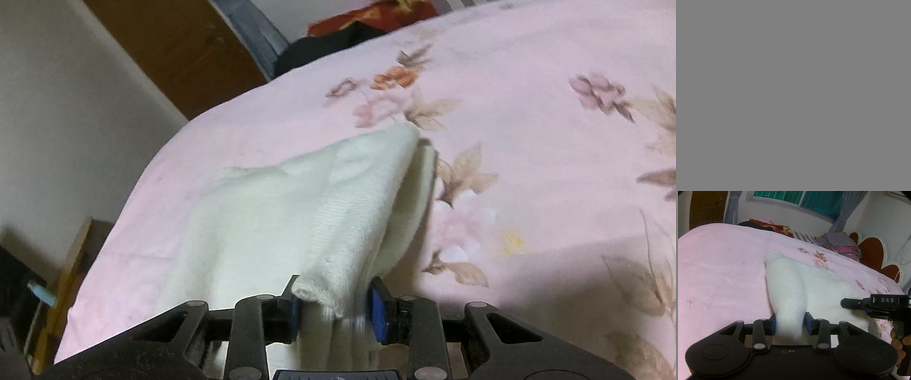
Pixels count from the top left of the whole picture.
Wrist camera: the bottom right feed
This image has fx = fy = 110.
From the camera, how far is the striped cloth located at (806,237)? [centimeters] 157.6 centimeters
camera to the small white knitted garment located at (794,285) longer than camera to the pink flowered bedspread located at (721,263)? no
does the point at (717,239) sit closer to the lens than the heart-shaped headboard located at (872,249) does yes
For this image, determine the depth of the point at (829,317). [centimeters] 17.8 centimeters
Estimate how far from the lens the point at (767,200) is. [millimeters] 1276 millimeters
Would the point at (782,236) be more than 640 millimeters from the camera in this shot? no
